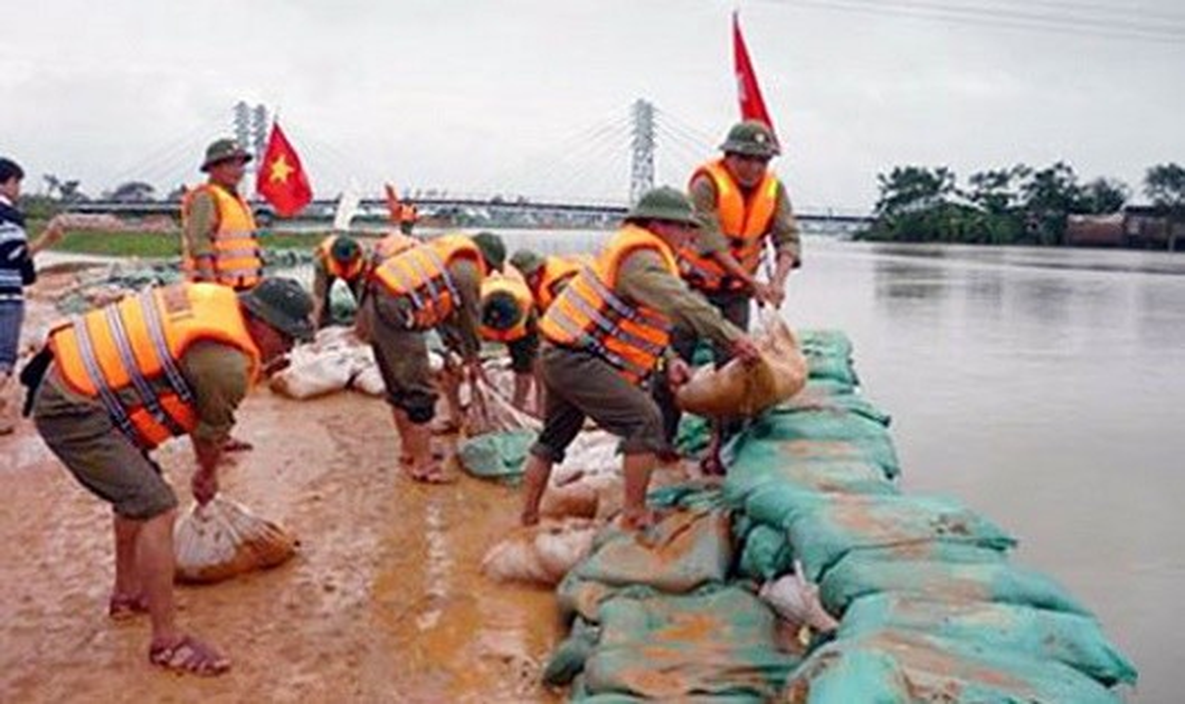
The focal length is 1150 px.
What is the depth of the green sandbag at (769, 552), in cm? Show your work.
Edge pixels: (762, 523), (762, 582)
Real span ≈ 18.1 cm
Span in the image = 582 − 523 = 59 px
Distance = focal length × real span ÷ span in the image = 1150 × 18.1 ÷ 59 = 352.8 cm
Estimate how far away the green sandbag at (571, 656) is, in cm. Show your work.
Edge pixels: (587, 620), (555, 686)
Real span ≈ 21.2 cm
Span in the image = √((587 − 555)² + (686 − 620)²) = 73 px
Distance = focal length × real span ÷ span in the image = 1150 × 21.2 ÷ 73 = 334.0 cm
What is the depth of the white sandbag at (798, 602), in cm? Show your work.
Edge pixels: (782, 575), (827, 633)
Real span ≈ 21.3 cm
Span in the image = √((827 − 782)² + (633 − 575)²) = 73 px
Distance = focal length × real span ÷ span in the image = 1150 × 21.3 ÷ 73 = 335.5 cm
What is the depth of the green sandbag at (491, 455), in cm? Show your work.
Edge pixels: (455, 455), (529, 455)
Real span ≈ 36.3 cm
Span in the image = 529 − 455 = 74 px
Distance = focal length × real span ÷ span in the image = 1150 × 36.3 ÷ 74 = 564.1 cm
